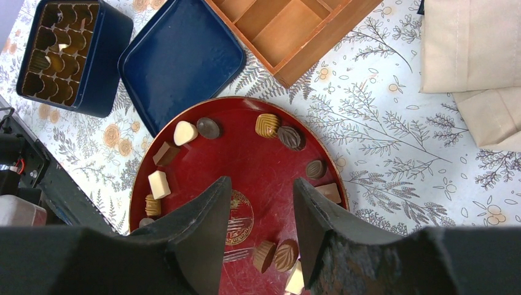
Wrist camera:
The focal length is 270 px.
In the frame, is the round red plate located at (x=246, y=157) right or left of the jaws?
Left
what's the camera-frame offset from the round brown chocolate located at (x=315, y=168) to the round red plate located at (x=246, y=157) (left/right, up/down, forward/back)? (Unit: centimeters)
7.8cm to the left, then 1.2cm up, then 4.9cm forward
